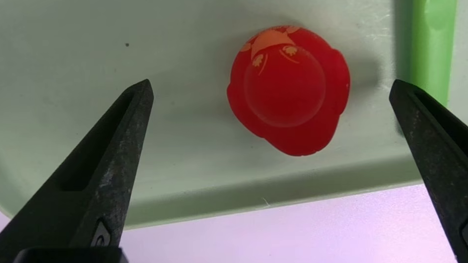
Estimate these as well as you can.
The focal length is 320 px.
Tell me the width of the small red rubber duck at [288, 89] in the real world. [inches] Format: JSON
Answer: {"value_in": 1.9}
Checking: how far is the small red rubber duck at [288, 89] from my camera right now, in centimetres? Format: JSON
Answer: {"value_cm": 10.1}
